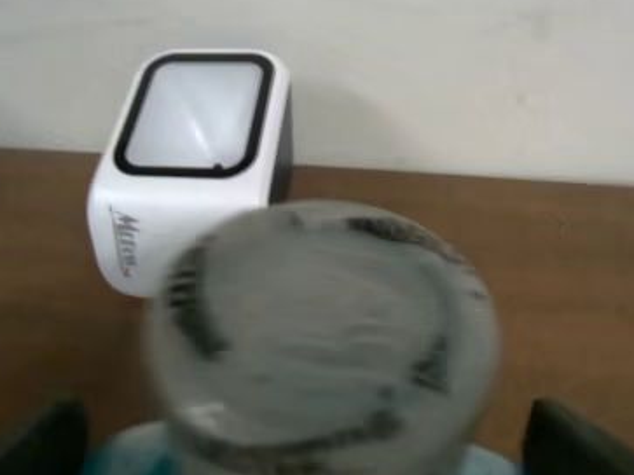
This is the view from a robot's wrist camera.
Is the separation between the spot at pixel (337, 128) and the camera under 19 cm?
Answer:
No
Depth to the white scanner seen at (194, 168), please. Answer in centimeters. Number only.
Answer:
26.8
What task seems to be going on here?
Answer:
The gripper seems to be handling a round-topped item near a small white device, perhaps to scan it.
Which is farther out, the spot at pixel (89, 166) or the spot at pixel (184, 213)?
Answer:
spot at pixel (89, 166)
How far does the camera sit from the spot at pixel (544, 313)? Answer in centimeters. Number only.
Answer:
28.0
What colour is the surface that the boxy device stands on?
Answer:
The surface is brown.
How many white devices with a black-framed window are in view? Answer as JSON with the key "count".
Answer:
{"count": 1}
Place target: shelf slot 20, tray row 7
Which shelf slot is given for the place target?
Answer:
The place target is shelf slot 20.
